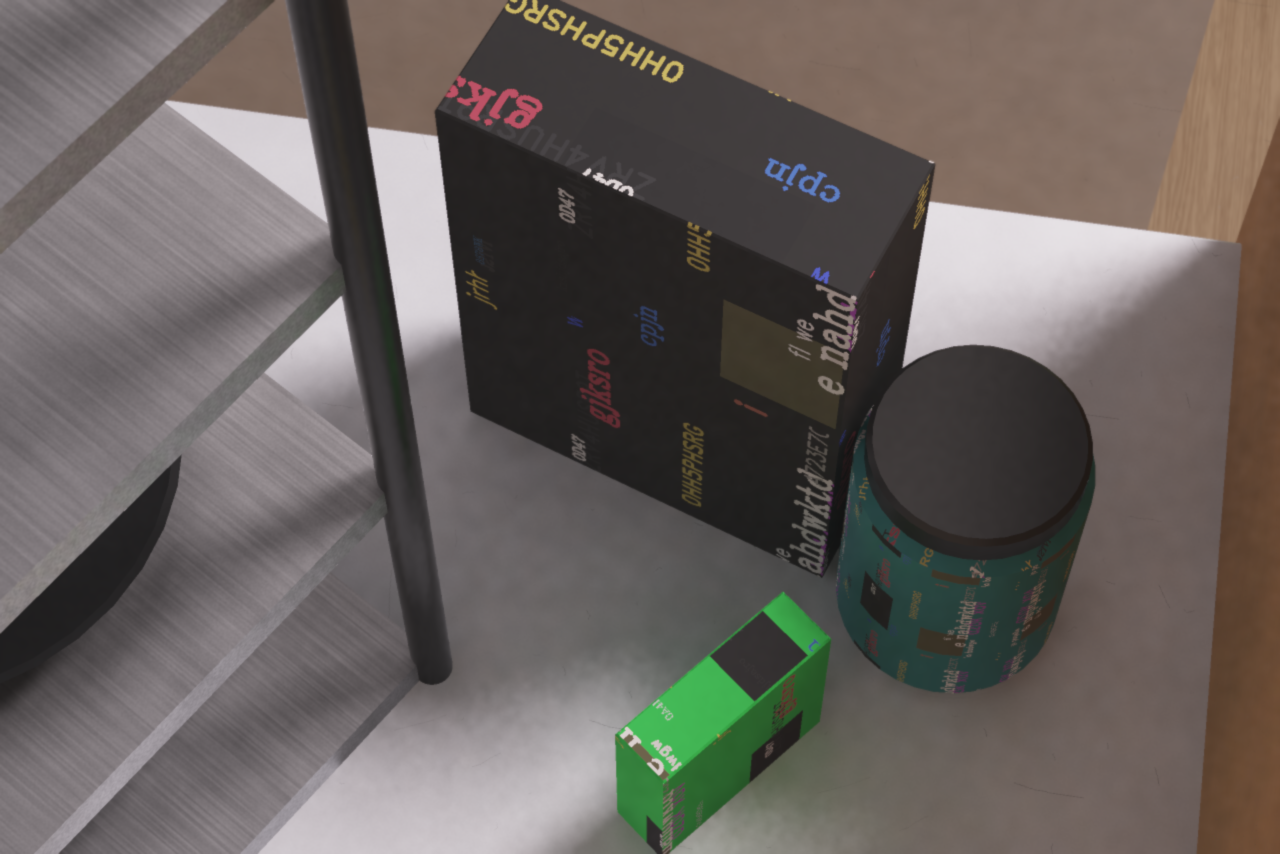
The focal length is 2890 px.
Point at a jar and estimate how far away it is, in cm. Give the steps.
Pixel: (963, 517)
Opposite edges: (848, 493), (1078, 544)
Span in the image = sqrt((1078 - 848)**2 + (544 - 493)**2) = 236 px
Real span ~ 8.1 cm
Distance = focal length * real span / span in the image = 2890 * 8.1 / 236 = 99.2 cm
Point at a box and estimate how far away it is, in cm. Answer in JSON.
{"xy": [721, 724], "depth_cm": 99.1}
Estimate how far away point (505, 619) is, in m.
1.096
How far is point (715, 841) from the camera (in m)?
1.055
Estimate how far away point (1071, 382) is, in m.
1.142
